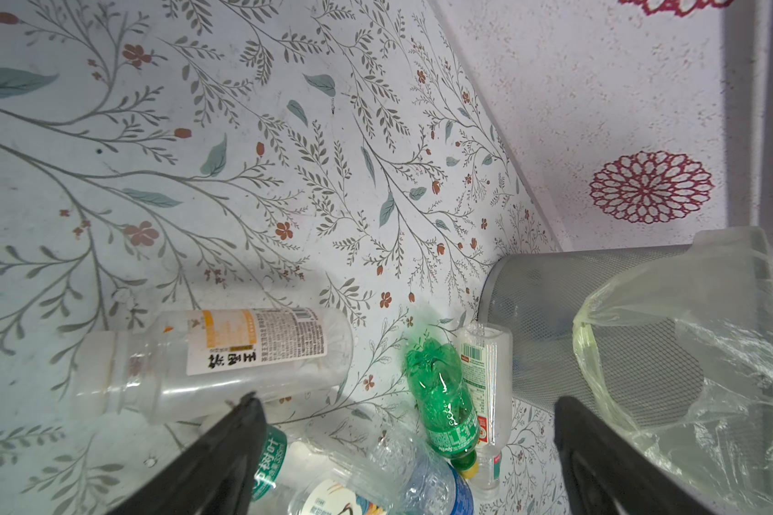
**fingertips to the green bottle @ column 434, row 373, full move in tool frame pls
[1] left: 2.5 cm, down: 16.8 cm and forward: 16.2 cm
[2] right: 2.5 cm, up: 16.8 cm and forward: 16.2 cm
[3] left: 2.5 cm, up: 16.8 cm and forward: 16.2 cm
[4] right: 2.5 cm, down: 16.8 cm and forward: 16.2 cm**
4

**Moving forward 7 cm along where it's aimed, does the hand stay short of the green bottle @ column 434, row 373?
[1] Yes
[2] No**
1

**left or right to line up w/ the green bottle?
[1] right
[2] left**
1

